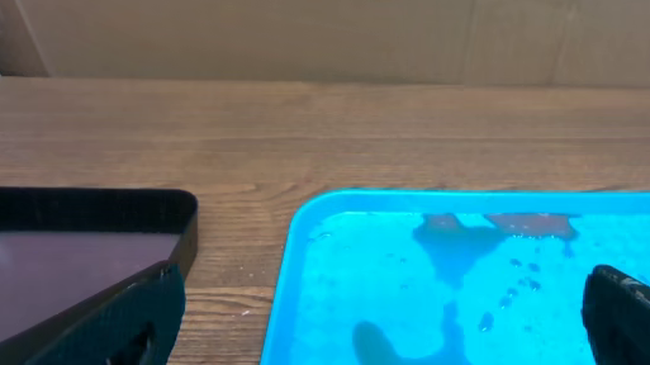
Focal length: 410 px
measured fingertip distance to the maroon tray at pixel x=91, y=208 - 0.313 m
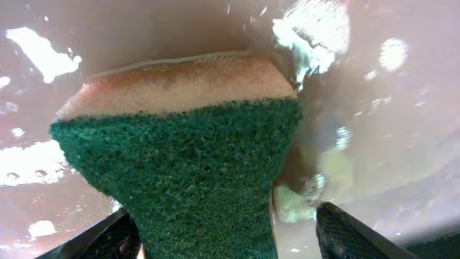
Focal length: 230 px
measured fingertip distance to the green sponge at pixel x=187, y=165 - 0.045 m
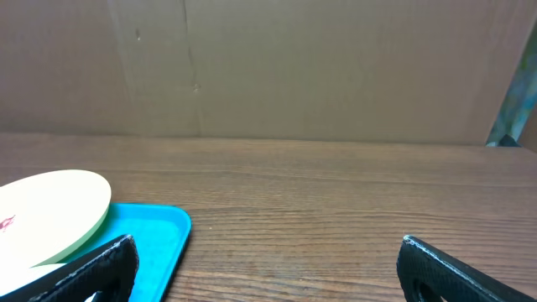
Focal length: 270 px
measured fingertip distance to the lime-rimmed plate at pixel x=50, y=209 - 0.415 m
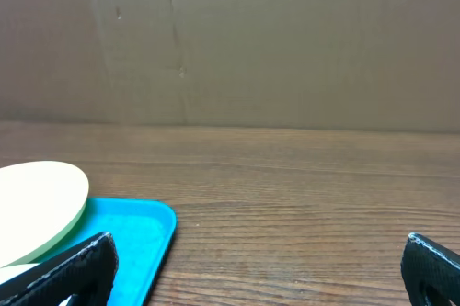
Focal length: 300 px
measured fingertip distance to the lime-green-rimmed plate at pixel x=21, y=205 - 0.415 m
